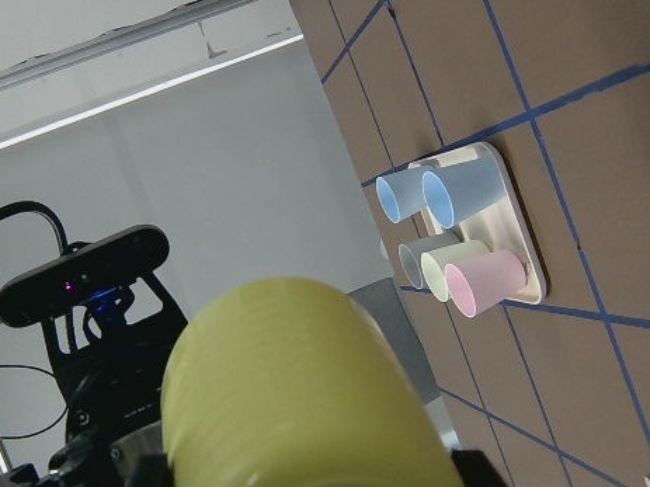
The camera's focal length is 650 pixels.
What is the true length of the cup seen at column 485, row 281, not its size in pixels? 4.0 in
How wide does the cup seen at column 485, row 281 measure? 2.5 in
